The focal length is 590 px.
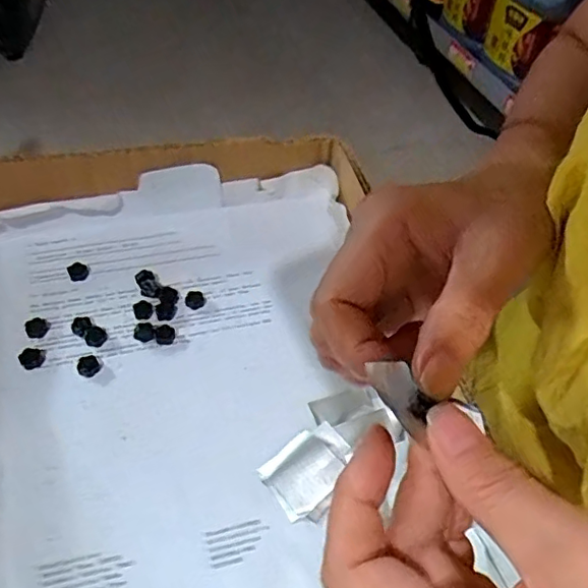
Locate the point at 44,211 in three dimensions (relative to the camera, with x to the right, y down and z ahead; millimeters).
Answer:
(-156, -52, 368)

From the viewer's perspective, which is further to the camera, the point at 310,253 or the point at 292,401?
the point at 310,253

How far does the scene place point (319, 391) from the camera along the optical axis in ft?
1.094

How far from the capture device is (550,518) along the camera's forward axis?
0.490ft

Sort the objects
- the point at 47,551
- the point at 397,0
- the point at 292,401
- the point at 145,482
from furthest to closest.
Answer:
the point at 397,0 > the point at 292,401 > the point at 145,482 > the point at 47,551

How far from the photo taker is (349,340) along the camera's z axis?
202 millimetres

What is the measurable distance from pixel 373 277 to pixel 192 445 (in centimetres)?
15.6

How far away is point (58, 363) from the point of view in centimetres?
32.6

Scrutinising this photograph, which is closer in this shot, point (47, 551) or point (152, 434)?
point (47, 551)

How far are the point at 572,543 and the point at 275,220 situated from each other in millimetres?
305

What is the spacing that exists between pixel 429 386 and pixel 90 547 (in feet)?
0.597

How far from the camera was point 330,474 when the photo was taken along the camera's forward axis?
303 mm

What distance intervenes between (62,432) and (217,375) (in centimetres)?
8.6

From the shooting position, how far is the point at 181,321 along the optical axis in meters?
0.351

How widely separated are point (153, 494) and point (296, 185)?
0.231 m

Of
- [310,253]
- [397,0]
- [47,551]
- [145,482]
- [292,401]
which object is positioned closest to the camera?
[47,551]

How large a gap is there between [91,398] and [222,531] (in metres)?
0.100

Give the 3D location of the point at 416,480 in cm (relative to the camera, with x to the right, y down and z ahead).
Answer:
(3.7, 5.6, 17.7)

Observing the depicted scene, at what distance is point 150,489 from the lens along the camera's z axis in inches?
11.48

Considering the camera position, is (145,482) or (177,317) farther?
(177,317)

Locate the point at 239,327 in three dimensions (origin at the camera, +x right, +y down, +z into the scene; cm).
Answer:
(-3.3, 2.0, 35.5)

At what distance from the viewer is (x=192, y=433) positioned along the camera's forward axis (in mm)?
314

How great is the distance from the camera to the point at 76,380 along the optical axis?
0.319 m
